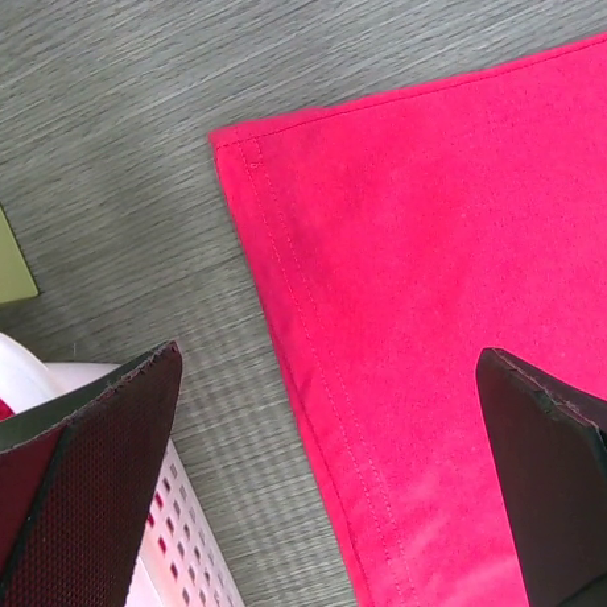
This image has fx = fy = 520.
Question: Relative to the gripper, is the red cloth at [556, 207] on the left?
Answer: no

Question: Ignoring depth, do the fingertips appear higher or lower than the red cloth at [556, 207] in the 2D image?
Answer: lower

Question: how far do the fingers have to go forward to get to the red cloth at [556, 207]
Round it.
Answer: about 8 cm

